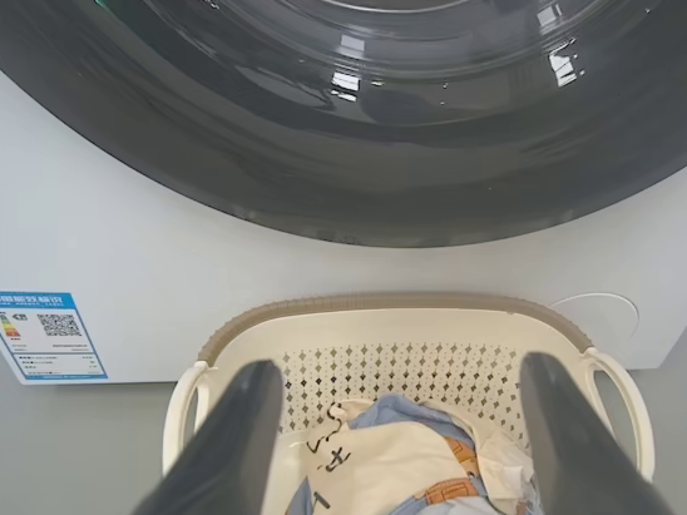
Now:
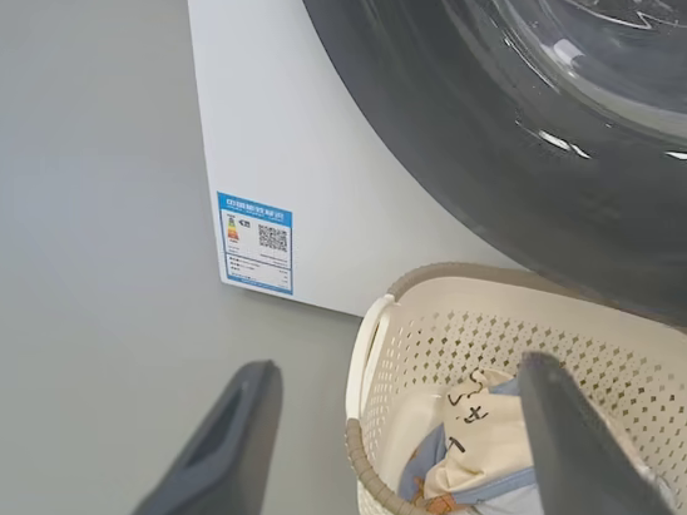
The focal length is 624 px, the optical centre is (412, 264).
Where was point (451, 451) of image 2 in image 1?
[317, 509]
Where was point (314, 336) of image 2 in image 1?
[146, 412]
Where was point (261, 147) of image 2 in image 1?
[4, 229]
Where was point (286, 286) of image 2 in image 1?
[97, 371]
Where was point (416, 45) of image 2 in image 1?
[135, 80]
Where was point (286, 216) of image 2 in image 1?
[65, 298]
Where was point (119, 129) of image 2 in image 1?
out of view
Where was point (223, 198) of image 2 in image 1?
out of view
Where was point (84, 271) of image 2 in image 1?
out of view
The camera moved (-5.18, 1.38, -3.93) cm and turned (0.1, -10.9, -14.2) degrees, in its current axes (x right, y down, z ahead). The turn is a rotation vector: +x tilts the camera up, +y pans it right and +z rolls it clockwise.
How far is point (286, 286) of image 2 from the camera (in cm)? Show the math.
Match in image 1: (97, 371)
Lens distortion: small
With the camera's turn undone = (97, 371) rotated by (-0.1, 10.9, 14.2) degrees = (218, 303)
Parallax in x = 218 - 286 = -68 px
Pixels from centre = 218 - 412 = -194 px
Depth = (focal length × move right - pixels from centre × move ahead) / parallax = (624 × (-5.18) - (-194) × (-3.93)) / (-68) = (-3232.32 - 762.42) / (-68) = -3994.74 / (-68) = 58.7 cm
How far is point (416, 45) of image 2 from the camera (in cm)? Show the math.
Match in image 1: (135, 80)
Lens distortion: small
With the camera's turn undone = (135, 80) rotated by (-0.1, 10.9, 14.2) degrees = (316, 47)
Parallax in x = 316 - 416 = -100 px
Pixels from centre = 316 - 412 = -96 px
Depth = (focal length × move right - pixels from centre × move ahead) / parallax = (624 × (-5.18) - (-96) × (-3.93)) / (-100) = (-3232.32 - 377.28) / (-100) = -3609.6 / (-100) = 36.1 cm
